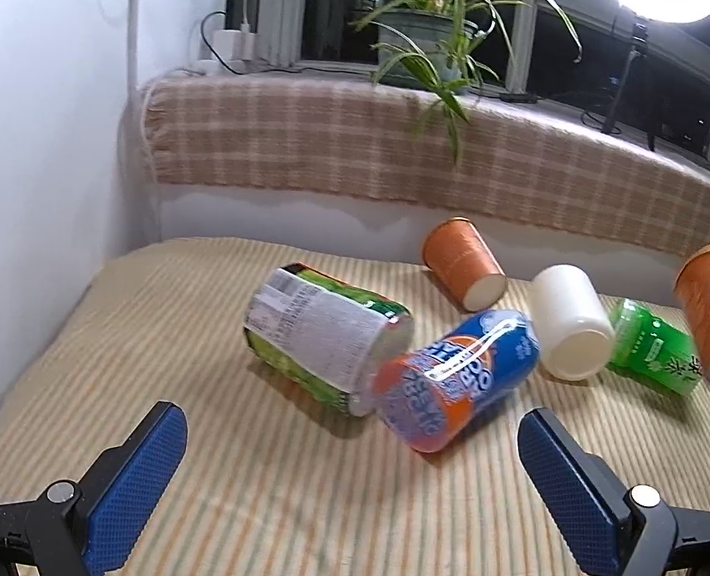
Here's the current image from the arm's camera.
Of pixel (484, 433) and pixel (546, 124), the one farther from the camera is pixel (546, 124).
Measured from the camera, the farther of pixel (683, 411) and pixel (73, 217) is pixel (73, 217).
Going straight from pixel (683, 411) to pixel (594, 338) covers 15 centimeters.
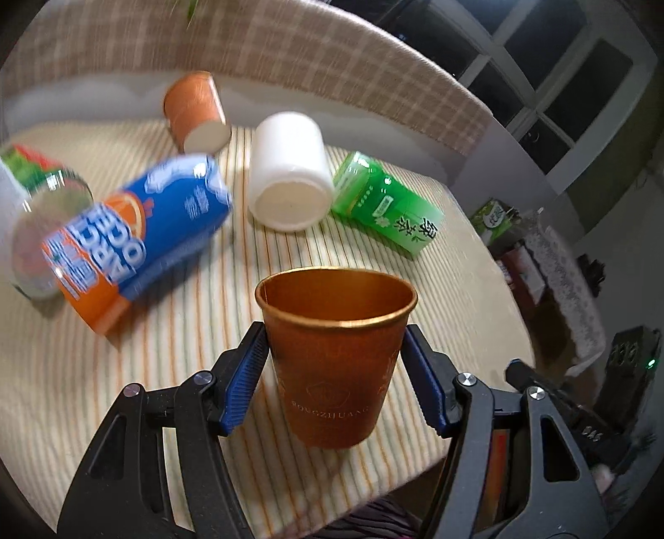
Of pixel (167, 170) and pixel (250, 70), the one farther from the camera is pixel (250, 70).
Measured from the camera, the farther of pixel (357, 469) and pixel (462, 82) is pixel (462, 82).
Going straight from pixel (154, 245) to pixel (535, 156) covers 227 centimeters.
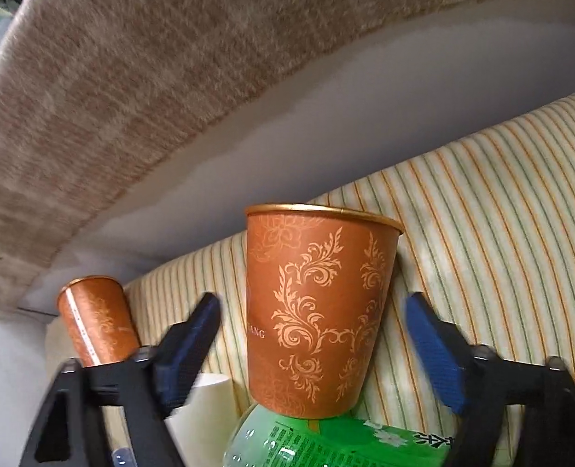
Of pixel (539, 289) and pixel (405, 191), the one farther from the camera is pixel (405, 191).
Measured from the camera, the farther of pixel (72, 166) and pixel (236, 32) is pixel (72, 166).
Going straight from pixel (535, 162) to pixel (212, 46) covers 18 centimeters.
